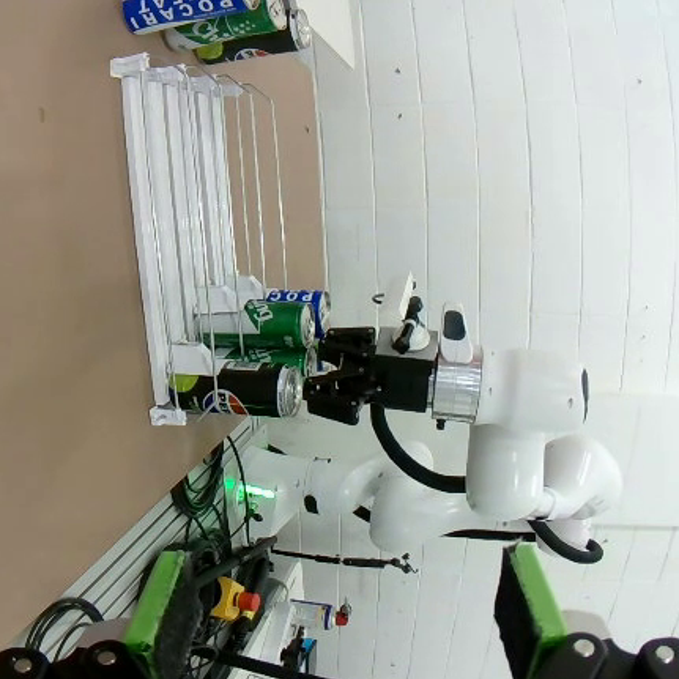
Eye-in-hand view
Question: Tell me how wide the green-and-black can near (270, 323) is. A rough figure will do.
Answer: 0.05 m.

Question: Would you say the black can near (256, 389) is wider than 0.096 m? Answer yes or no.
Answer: No.

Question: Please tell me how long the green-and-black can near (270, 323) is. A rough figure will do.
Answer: 0.13 m.

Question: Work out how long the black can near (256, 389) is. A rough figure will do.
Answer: 0.13 m.

